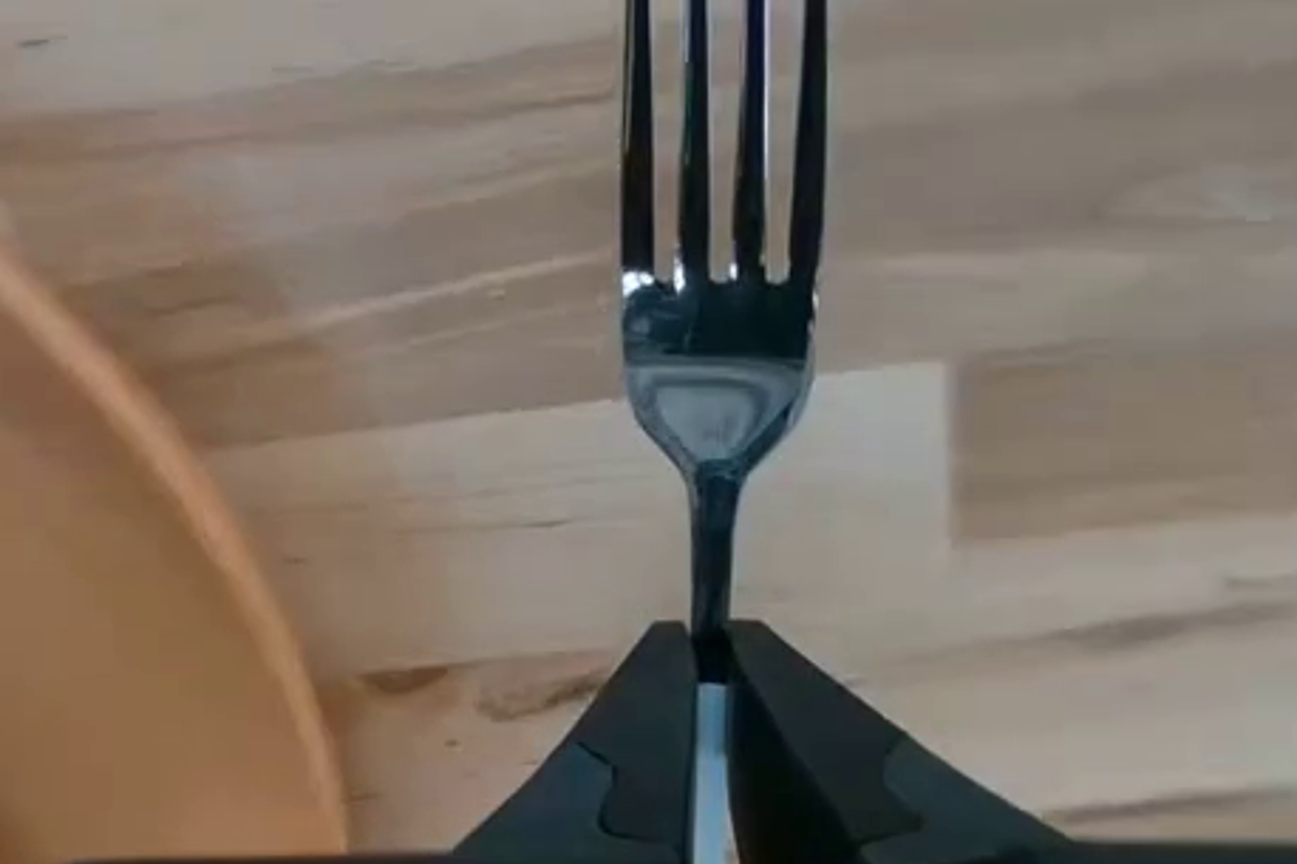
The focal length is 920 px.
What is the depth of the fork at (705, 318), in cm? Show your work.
Actual size ≈ 2.0 cm
Endpoints: (621, 318), (811, 318)
Apparent size = 811 - 621 = 190 px
Depth = focal length × actual size / apparent size = 920 × 2.0 / 190 = 9.7 cm
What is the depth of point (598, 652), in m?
0.167
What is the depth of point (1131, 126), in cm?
13.6
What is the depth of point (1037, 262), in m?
0.143
